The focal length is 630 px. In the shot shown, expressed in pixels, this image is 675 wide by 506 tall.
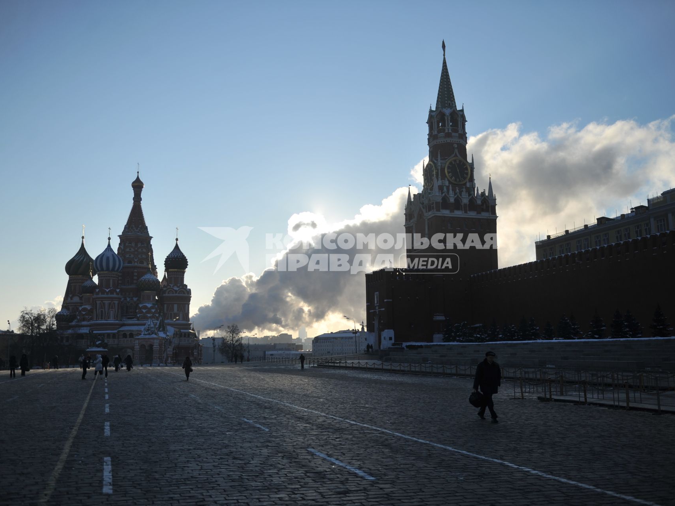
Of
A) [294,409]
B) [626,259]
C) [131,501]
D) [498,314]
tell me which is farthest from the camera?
[498,314]

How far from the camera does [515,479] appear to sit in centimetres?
674

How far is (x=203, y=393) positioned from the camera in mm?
20009

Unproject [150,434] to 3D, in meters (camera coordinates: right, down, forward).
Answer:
(-3.11, 3.02, 10.43)

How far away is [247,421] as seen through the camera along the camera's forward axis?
482 inches

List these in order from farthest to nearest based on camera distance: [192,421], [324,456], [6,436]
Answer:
[192,421], [6,436], [324,456]

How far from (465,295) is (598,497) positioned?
64.1 m

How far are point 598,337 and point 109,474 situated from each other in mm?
39615

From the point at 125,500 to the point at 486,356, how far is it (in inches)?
303

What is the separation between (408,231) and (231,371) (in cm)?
4051

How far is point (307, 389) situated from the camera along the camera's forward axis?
22.0 metres

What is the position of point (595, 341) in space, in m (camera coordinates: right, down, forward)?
(14.00, 4.81, 33.71)

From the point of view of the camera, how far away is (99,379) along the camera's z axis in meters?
31.4

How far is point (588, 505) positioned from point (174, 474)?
4.45 m

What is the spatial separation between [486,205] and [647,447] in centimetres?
6891

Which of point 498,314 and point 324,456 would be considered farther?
point 498,314

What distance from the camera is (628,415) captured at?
12826mm

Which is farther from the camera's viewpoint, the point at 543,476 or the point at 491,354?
the point at 491,354

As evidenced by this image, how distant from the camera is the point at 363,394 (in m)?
19.1

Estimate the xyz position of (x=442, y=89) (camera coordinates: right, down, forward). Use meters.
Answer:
(13.11, -20.45, 78.23)

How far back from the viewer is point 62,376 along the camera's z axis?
36262mm

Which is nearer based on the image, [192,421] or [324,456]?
[324,456]

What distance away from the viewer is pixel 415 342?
6600 cm
